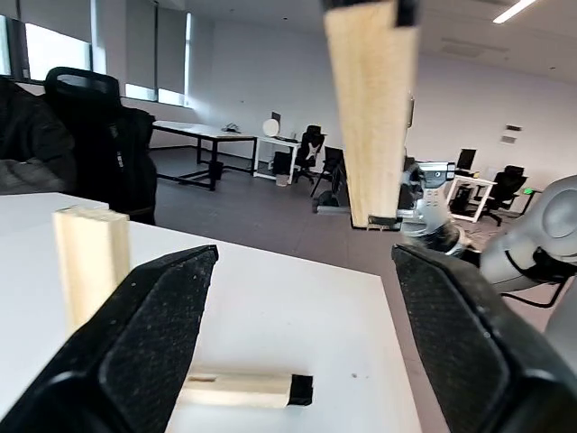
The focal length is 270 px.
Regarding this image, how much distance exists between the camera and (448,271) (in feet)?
0.223

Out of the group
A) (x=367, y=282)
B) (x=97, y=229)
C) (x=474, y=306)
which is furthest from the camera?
(x=367, y=282)

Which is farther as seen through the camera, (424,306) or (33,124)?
(33,124)

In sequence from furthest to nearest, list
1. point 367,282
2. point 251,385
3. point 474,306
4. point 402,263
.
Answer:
point 367,282
point 251,385
point 402,263
point 474,306

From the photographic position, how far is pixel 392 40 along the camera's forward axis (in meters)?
0.103

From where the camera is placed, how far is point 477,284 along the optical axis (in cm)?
6.3

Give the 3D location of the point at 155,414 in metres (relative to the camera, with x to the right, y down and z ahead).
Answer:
(-0.031, 0.040, 0.060)

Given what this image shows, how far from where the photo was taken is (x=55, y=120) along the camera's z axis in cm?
86.4

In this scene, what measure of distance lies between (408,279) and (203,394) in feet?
1.008

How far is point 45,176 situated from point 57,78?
52.4cm

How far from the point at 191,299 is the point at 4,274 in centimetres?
58.1

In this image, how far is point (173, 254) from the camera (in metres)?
0.085

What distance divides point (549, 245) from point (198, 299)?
36.0 cm

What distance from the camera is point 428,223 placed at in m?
0.325

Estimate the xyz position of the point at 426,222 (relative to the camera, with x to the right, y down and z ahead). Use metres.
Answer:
(0.155, -0.013, 0.323)

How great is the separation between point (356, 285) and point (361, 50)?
0.546 m

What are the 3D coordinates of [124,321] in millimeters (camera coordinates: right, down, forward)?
(-34, 17, 54)

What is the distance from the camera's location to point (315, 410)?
322 millimetres

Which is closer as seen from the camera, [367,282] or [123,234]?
[123,234]

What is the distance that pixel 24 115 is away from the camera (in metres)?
0.819

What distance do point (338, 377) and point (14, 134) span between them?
1117mm

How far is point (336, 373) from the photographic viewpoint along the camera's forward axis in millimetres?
374
